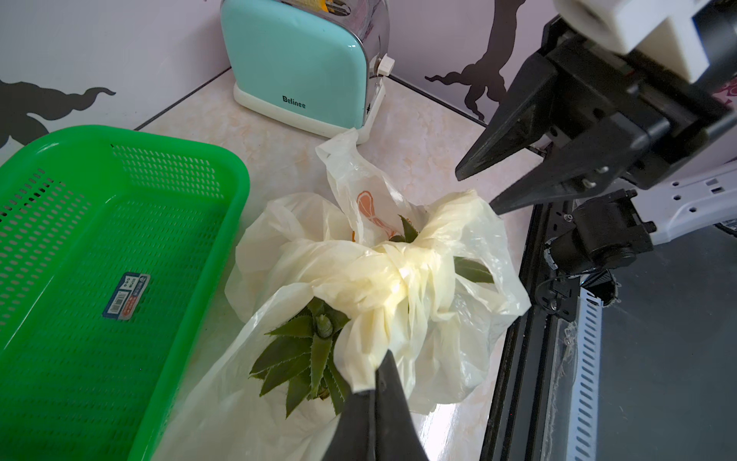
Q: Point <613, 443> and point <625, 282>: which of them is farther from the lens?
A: point <625, 282>
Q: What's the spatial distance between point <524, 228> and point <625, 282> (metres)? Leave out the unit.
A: 0.187
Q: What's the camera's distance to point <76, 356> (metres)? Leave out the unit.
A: 0.297
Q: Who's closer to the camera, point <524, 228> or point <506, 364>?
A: point <506, 364>
